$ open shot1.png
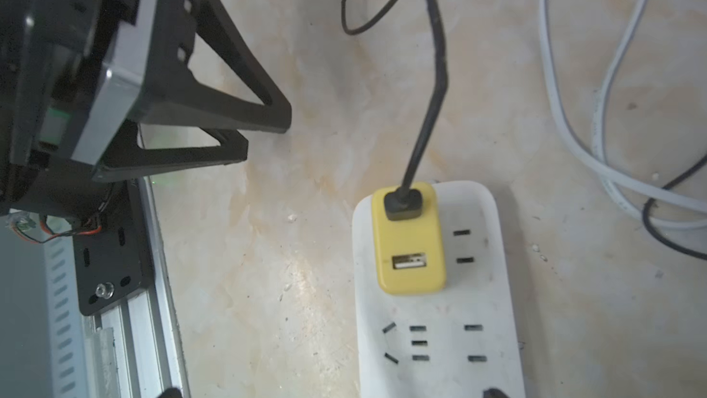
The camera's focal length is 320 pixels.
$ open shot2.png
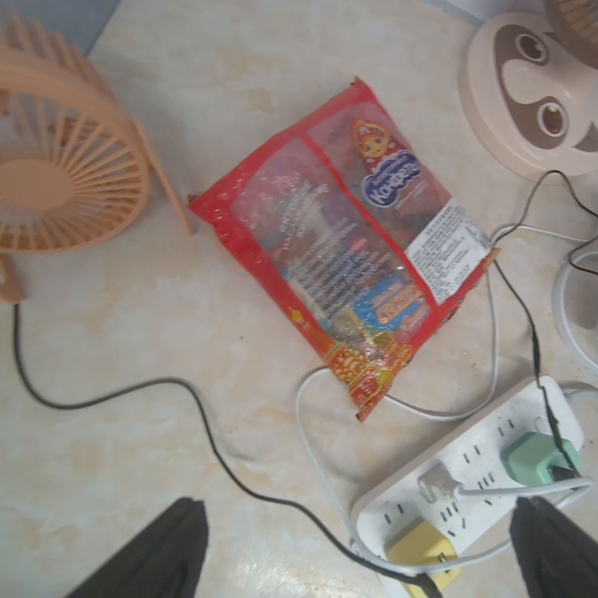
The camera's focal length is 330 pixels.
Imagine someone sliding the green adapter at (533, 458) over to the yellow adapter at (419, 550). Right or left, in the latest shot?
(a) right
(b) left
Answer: (b) left
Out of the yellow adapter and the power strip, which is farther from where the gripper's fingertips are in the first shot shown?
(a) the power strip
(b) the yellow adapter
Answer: (a) the power strip
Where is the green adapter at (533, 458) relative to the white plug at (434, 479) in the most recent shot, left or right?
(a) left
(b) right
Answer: (b) right
